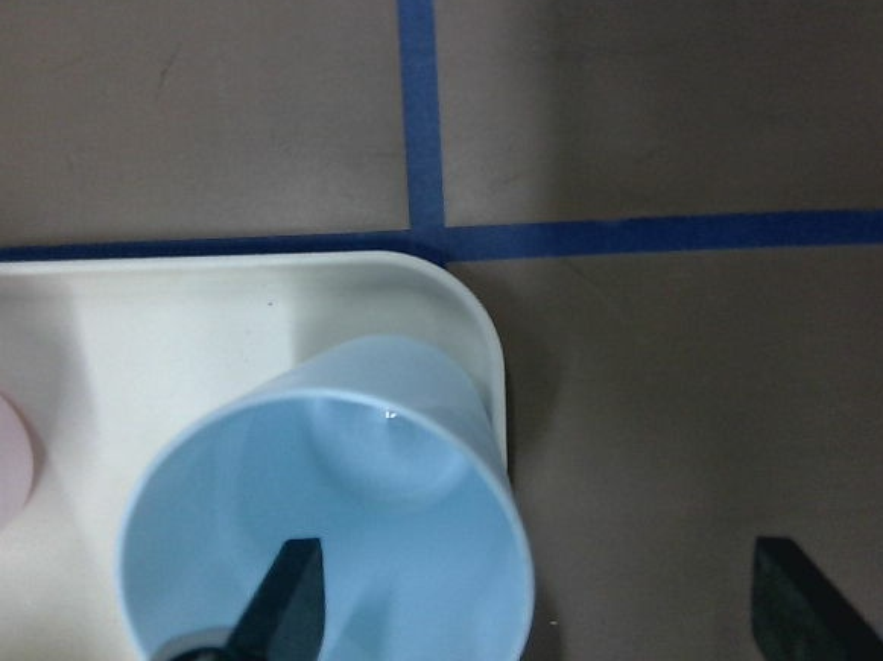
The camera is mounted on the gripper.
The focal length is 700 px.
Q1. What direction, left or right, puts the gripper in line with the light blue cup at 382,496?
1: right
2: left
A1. 2: left

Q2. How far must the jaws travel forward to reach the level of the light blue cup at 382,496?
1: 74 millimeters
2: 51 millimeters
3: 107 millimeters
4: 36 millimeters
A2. 2: 51 millimeters

